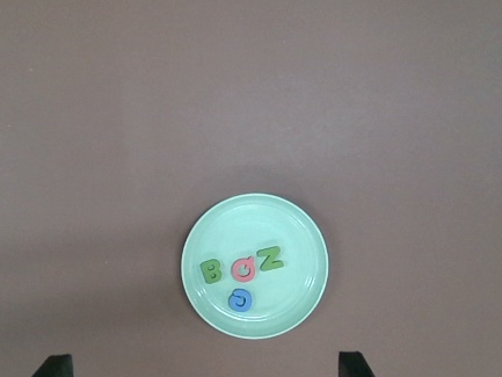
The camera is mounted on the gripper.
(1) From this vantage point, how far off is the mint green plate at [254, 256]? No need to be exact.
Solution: 62 cm
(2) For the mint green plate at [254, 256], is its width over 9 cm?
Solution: Yes
